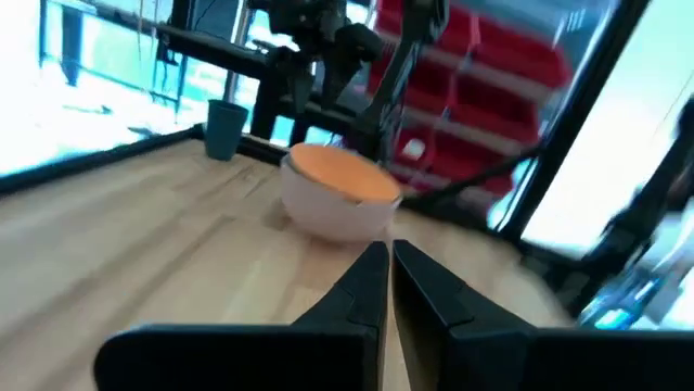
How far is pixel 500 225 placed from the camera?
2.766 feet

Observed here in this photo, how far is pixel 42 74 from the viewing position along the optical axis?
10.902 ft

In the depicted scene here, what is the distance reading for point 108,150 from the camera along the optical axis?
0.534m

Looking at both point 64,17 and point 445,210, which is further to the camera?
point 64,17

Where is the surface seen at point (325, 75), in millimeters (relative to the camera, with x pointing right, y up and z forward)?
(-33, 167, 475)

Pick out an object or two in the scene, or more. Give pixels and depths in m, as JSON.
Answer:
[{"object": "blue cup", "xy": [226, 128], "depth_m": 0.673}]

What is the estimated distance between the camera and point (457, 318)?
6.0 centimetres

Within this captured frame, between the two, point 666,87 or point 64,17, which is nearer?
point 666,87

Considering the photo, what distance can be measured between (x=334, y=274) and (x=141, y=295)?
0.717 feet

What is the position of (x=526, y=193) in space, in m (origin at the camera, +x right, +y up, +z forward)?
(0.391, 0.012, 0.774)

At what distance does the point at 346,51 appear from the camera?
1.517 feet

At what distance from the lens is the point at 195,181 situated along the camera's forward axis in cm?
56.8

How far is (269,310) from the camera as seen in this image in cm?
35.0

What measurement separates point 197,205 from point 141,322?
9.19 inches

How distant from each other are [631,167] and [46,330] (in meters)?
0.983

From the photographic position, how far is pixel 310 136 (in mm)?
1109

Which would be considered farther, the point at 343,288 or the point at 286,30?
the point at 286,30

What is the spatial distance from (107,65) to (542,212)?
3938 millimetres
